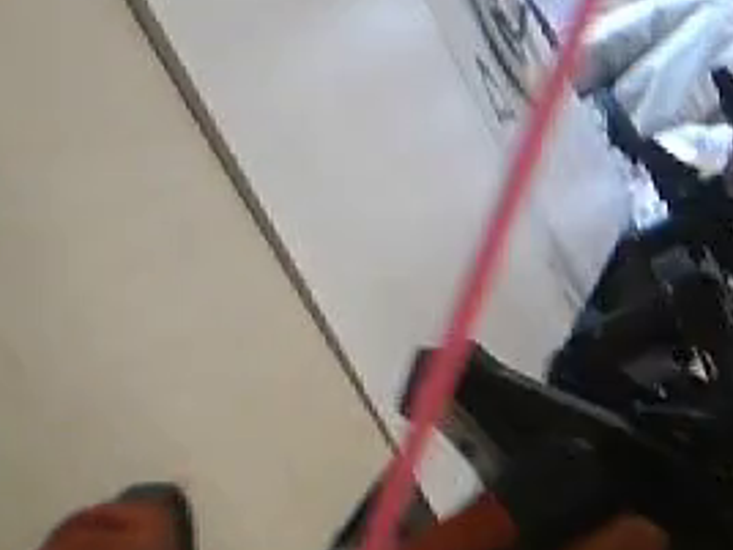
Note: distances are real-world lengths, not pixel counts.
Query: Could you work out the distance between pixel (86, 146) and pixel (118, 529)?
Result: ~0.569 m.
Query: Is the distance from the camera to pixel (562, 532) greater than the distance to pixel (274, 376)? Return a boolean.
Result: False
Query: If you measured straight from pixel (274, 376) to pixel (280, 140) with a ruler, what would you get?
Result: ~0.189 m.
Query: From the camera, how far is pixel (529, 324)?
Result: ~1.111 m.
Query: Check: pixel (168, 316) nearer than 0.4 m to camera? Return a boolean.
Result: False
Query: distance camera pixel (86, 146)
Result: ~0.657 m.
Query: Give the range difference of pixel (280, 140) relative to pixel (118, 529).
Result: ~0.737 m.
